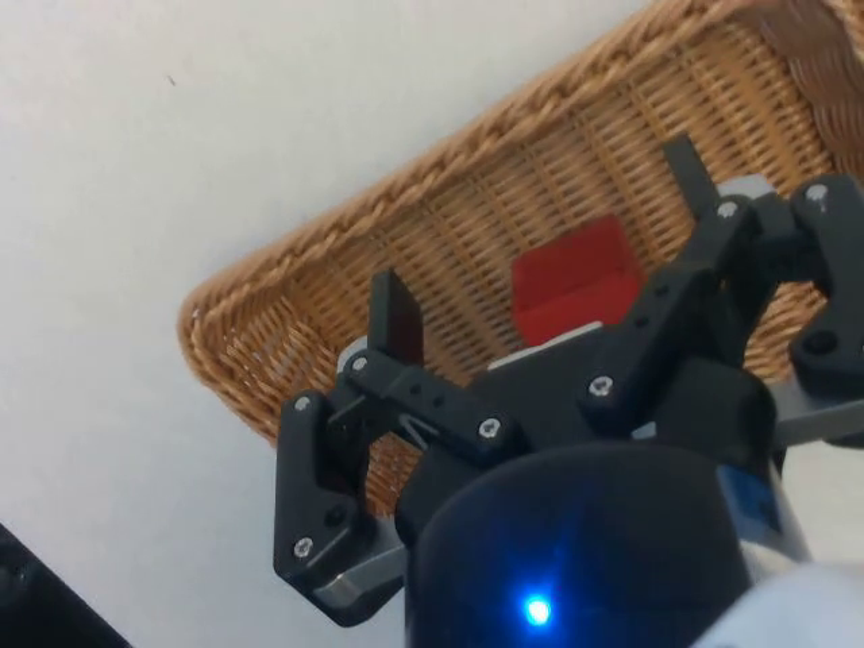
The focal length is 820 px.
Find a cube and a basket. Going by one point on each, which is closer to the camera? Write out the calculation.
Cube: at (574, 276), depth ≈ 32.3 cm
Basket: at (326, 284), depth ≈ 39.4 cm
Compare the depths: 32.3 < 39.4
Closer to the camera: cube
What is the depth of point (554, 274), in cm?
33.4
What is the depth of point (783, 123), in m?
0.33
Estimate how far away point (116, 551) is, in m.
0.55
